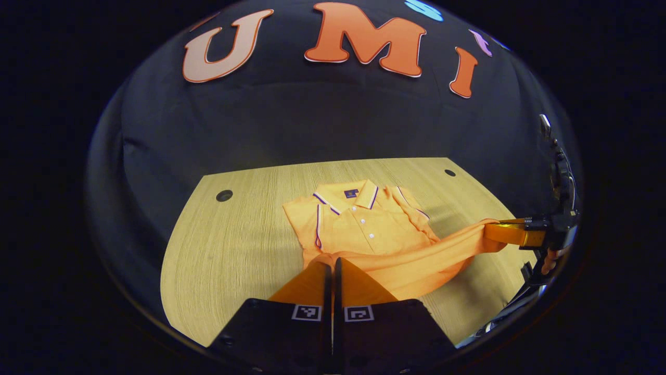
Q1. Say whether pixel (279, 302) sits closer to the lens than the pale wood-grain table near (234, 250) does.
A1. Yes.

